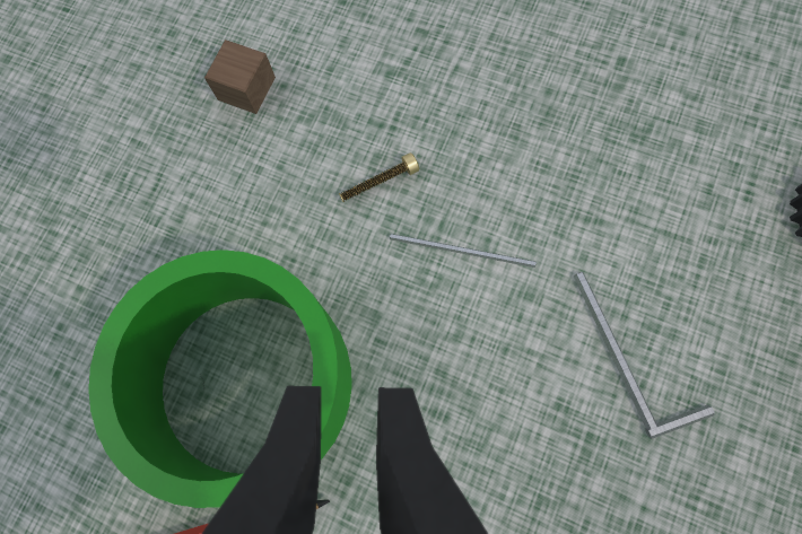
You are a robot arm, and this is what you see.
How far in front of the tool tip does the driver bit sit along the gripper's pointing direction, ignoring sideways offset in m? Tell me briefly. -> Still 0.117 m.
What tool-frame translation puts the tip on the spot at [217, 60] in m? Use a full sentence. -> The move is 0.063 m left, 0.101 m up and 0.158 m forward.
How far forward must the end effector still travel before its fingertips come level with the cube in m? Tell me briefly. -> Something like 0.152 m.
